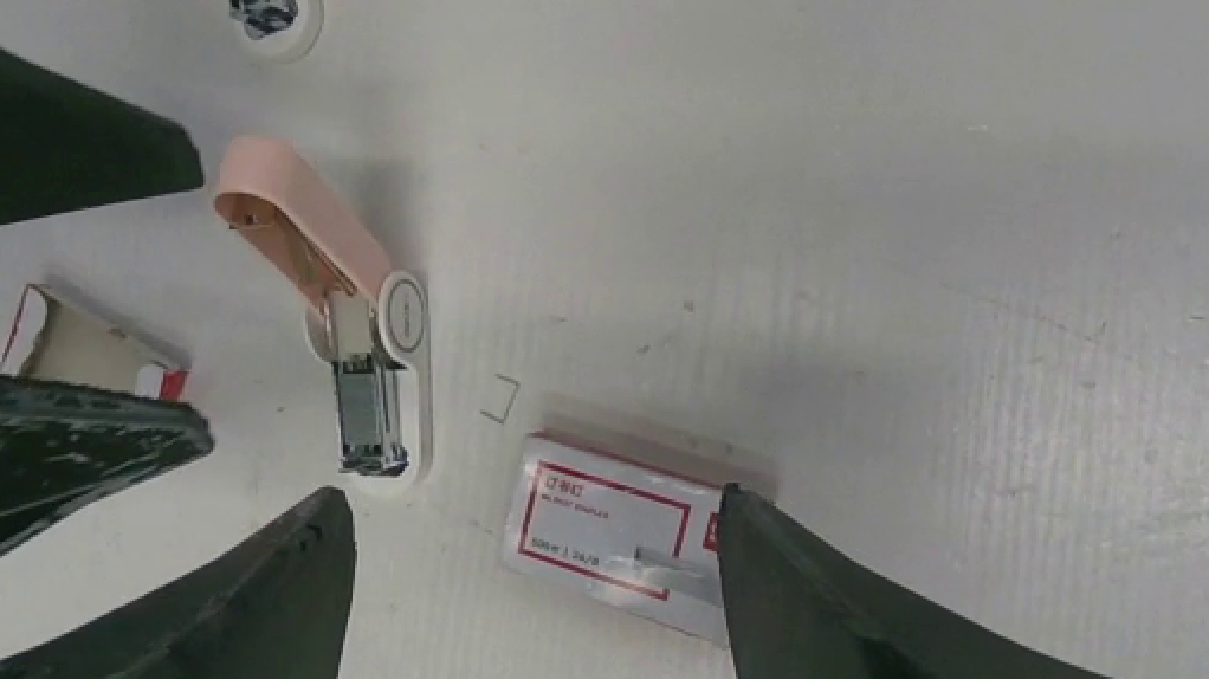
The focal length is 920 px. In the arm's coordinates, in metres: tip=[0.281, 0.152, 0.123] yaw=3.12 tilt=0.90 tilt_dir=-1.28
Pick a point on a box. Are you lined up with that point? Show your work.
Box: pixel (606, 526)
Spot straight below the gripper: (683, 447)
Offset right in the picture ≈ -0.018 m
Offset up in the picture ≈ -0.020 m
Picture right, in the arm's axes = (cos(yaw), sin(yaw)) = (cos(3.12), sin(3.12)) = (-1.000, 0.022)
Picture up, in the arm's axes = (-sin(yaw), cos(yaw)) = (-0.022, -1.000)
Move = offset right · picture right + offset up · picture up = -0.018 · (-1.000, 0.022) + (-0.020) · (-0.022, -1.000) = (0.018, 0.020) m
Target = tip + move = (0.281, 0.152) + (0.018, 0.020) = (0.299, 0.172) m
Distance to move = √(0.018² + 0.020²) = 0.027 m
Lined up (within 0.02 m)? 0.027 ≥ 0.02, so no
